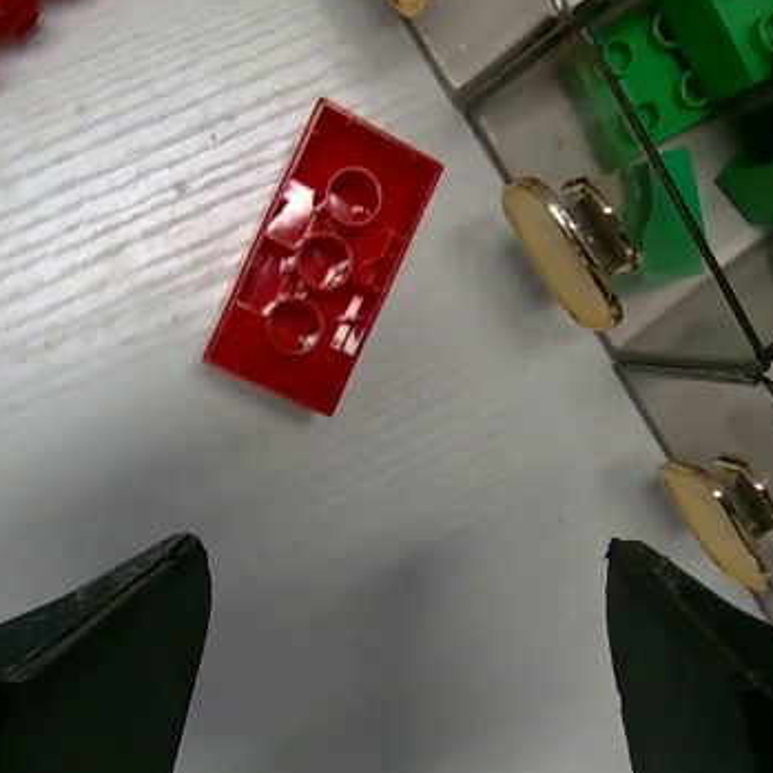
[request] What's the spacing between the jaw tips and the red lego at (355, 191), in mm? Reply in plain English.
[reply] About 91 mm from the red lego at (355, 191).
